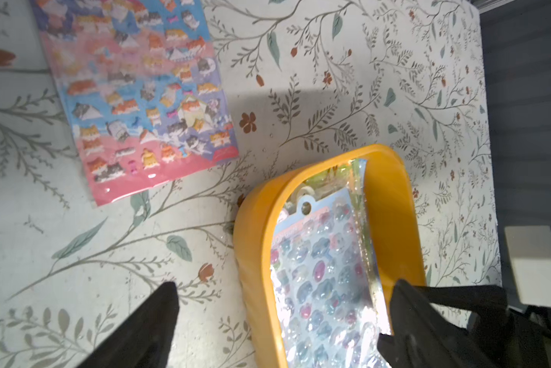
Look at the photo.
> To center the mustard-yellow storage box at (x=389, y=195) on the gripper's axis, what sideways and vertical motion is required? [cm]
right 9.8 and down 5.6
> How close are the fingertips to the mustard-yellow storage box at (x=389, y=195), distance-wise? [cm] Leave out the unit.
17.4
